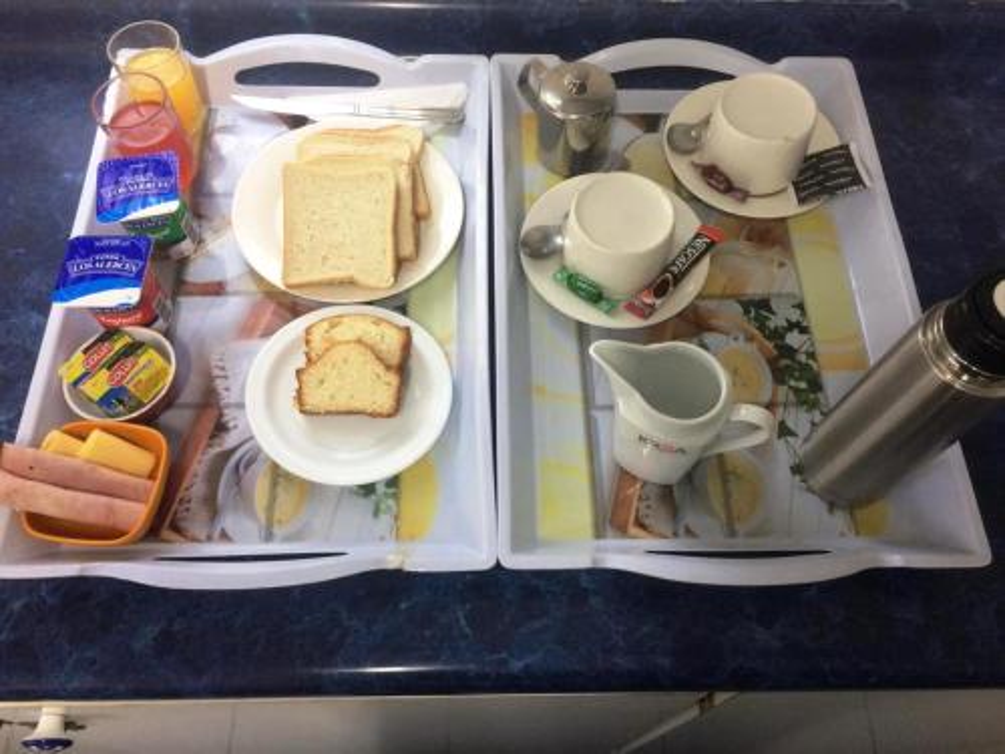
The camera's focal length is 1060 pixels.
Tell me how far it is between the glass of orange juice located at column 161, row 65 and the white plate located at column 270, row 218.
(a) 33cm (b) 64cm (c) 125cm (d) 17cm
(d) 17cm
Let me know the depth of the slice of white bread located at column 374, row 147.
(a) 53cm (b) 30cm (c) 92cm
(c) 92cm
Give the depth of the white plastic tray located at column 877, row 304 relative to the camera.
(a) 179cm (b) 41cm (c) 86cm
(c) 86cm
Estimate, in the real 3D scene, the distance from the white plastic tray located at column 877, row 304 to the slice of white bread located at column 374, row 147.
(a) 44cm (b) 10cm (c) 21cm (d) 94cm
(a) 44cm
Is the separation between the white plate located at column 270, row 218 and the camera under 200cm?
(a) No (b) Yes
(b) Yes
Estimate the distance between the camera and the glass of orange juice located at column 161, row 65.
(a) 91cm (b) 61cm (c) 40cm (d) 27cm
(a) 91cm
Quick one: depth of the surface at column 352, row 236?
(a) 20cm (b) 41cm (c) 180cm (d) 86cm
(d) 86cm
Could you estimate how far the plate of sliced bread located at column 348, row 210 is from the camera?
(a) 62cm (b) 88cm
(b) 88cm
